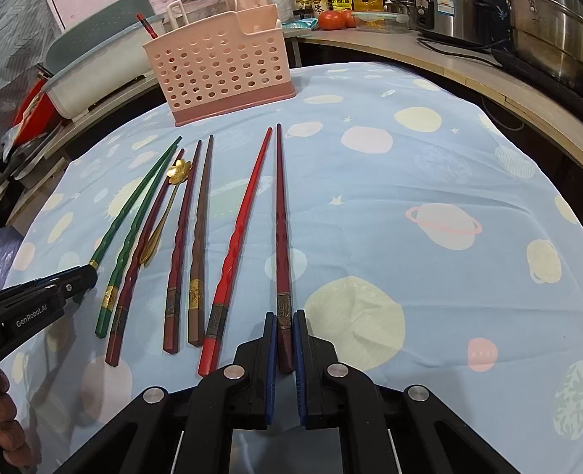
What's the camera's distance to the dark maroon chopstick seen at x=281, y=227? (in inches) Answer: 6.4
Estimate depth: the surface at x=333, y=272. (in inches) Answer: 5.4
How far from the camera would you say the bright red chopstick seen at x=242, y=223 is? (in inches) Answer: 6.7
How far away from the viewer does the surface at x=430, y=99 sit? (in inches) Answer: 10.6
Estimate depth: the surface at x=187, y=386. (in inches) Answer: 4.2
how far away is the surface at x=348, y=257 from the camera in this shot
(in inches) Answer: 5.6
